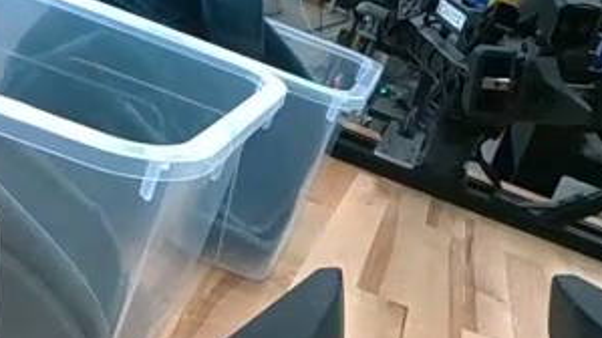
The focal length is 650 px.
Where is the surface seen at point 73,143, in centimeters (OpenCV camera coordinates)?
(-7.3, -0.8, 22.5)

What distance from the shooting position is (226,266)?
1.174 feet

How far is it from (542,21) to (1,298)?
450 millimetres

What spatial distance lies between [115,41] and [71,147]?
0.704 ft

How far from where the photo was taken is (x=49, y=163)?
236mm

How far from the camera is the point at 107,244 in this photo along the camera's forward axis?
9.78 inches

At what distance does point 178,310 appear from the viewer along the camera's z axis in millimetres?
321

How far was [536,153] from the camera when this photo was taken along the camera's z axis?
25.45 inches

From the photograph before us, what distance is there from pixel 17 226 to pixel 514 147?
0.514 meters

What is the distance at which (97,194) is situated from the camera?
23.8cm

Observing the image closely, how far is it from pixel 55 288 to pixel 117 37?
0.206m

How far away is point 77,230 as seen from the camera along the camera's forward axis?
0.812 feet

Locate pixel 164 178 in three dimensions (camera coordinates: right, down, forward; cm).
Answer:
(-4.6, 0.3, 23.5)

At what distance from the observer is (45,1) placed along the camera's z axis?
42.3 cm

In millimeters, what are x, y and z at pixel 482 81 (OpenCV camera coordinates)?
(161, -78, 564)

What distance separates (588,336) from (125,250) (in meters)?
0.196

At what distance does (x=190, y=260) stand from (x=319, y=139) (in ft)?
0.405

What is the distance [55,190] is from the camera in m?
0.240
